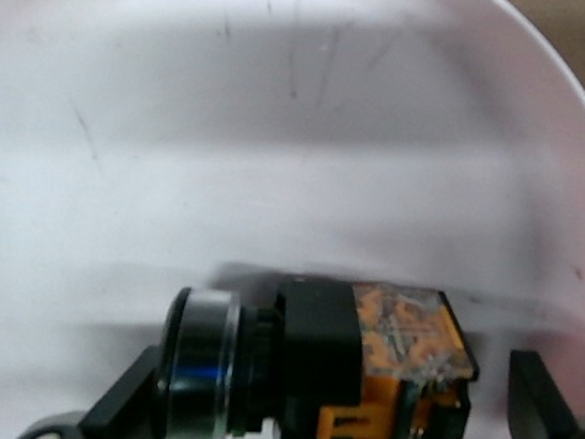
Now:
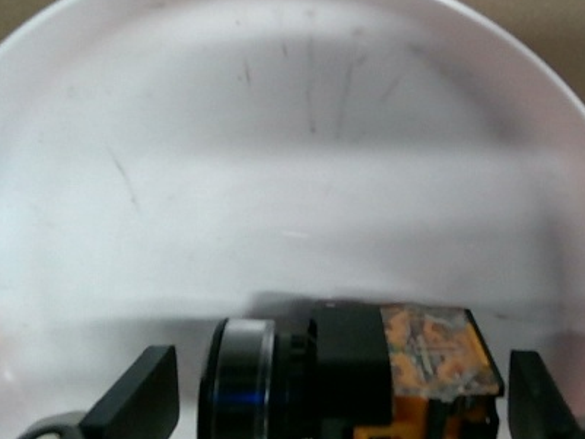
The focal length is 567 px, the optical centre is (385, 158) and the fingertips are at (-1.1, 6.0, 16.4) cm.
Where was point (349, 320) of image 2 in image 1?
[319, 296]
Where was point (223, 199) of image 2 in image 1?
[193, 162]
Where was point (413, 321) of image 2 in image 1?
[386, 300]
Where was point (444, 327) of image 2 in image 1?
[417, 308]
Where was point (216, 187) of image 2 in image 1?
[186, 149]
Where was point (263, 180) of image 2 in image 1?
[237, 145]
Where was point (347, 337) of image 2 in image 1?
[316, 313]
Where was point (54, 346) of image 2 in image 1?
[1, 310]
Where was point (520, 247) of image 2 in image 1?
[501, 235]
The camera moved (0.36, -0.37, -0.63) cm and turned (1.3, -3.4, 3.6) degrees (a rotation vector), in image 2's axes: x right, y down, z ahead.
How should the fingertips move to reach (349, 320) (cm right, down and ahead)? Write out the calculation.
In image 1: (319, 296)
Lens distortion: small
Corrected for the turn = (319, 296) rotated by (-1.3, 3.4, -3.6) degrees = (362, 312)
Disparity in x = 362 - 349 = 13 px
Pixels from centre = 362 - 385 = -23 px
Depth = (focal length * move right - pixels from centre * move ahead) / disparity = (567 * 0.36 - (-23) * (-0.63)) / 13 = (204.12 - 14.49) / 13 = 189.63 / 13 = 14.6 cm
Right of the camera = (x - centre x) * depth / focal length = (349 - 385) * 14.6 / 567 = -0.9 cm
Down from the camera = (y - centre y) * depth / focal length = (320 - 158) * 14.6 / 567 = 4.2 cm
From the fingertips = (right, down, depth) - fingertips = (-0.9, 4.2, 14.6) - (-1.1, 6.0, 16.4) = (0.2, -1.8, -1.8) cm
Between the fingers? no
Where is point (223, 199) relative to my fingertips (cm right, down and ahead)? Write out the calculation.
In image 1: (193, 162)
Lens distortion: small
Corrected for the turn = (193, 162) rotated by (-1.3, 3.4, -3.6) degrees = (231, 185)
Disparity in y = 185 - 199 = -14 px
Pixels from centre = 185 - 158 = 27 px
Depth = (focal length * move down - pixels from centre * move ahead) / disparity = (567 * (-0.37) - 27 * (-0.63)) / (-14) = (-209.79 - (-17.01)) / (-14) = -192.78 / (-14) = 13.8 cm
Right of the camera = (x - centre x) * depth / focal length = (223 - 385) * 13.8 / 567 = -3.9 cm
Down from the camera = (y - centre y) * depth / focal length = (199 - 158) * 13.8 / 567 = 1.0 cm
From the fingertips = (right, down, depth) - fingertips = (-3.9, 1.0, 13.8) - (-1.1, 6.0, 16.4) = (-2.8, -5.0, -2.6) cm
Between the fingers? no
